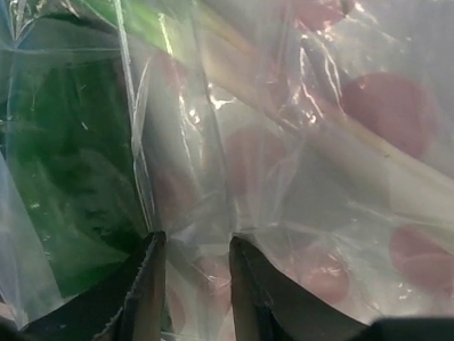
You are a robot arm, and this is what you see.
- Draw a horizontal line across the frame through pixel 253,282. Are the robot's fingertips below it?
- No.
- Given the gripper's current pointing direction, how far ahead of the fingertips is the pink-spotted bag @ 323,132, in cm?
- Roughly 0.9 cm ahead of the tips.
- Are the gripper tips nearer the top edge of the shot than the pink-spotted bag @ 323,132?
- No.
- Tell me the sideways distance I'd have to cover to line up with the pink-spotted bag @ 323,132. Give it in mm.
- 39 mm to the right to line up with the pink-spotted bag @ 323,132.
